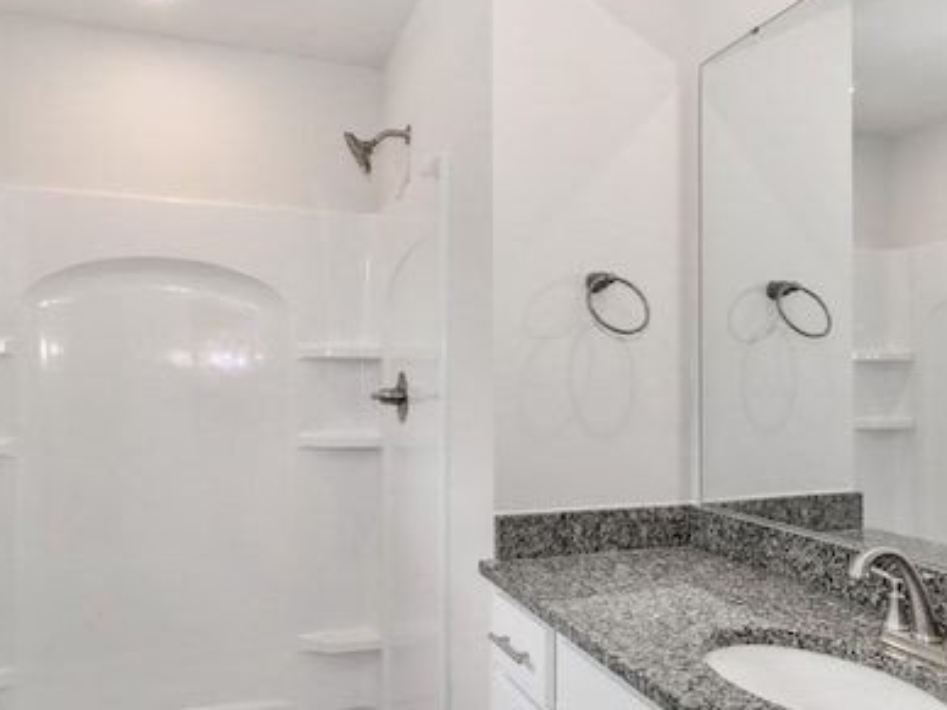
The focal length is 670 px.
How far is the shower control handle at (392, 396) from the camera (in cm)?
220.4
